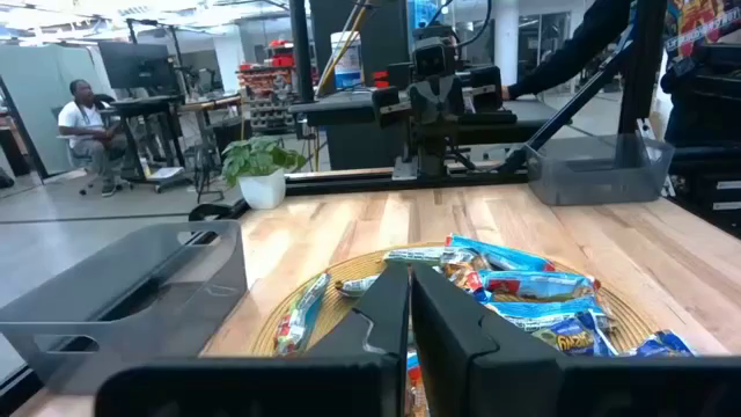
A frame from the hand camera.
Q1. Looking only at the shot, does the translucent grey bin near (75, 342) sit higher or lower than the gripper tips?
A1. lower

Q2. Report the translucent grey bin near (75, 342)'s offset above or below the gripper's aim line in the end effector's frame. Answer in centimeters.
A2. 15.7 centimeters down

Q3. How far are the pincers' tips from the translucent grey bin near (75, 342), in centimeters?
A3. 34.9 centimeters

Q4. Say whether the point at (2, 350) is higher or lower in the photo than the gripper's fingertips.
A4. lower

